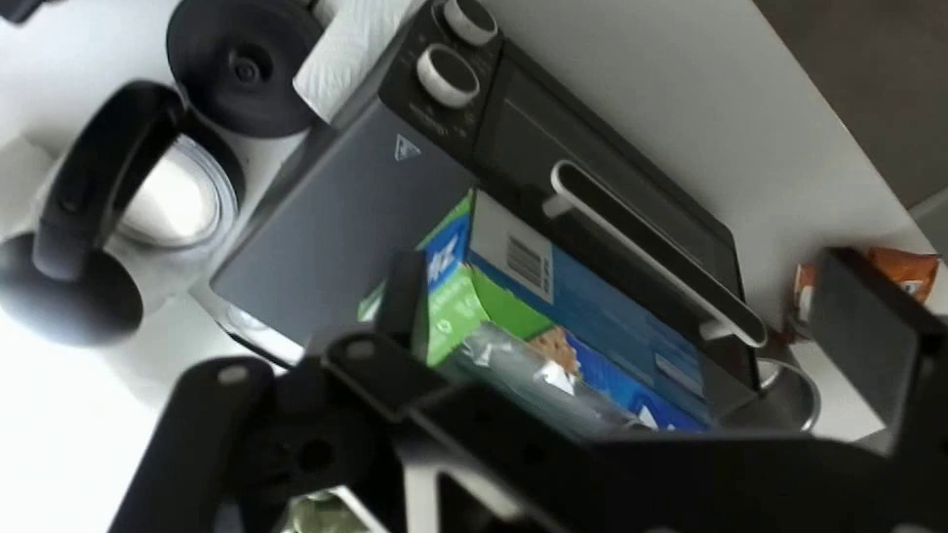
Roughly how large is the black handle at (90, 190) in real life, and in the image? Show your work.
Actual size ≈ 16.5 cm
Opposite edges: (38, 269), (162, 85)
Apparent size = √((162 − 38)² + (269 − 85)²) = 222 px
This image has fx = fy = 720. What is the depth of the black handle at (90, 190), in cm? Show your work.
Depth = focal length × actual size ÷ apparent size = 720 × 16.5 ÷ 222 = 53.5 cm
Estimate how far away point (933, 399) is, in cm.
9.4
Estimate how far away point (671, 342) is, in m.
0.47
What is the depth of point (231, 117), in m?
0.65
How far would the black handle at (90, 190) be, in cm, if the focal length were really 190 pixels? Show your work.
Depth = focal length × actual size ÷ apparent size = 190 × 16.5 ÷ 222 = 14.1 cm
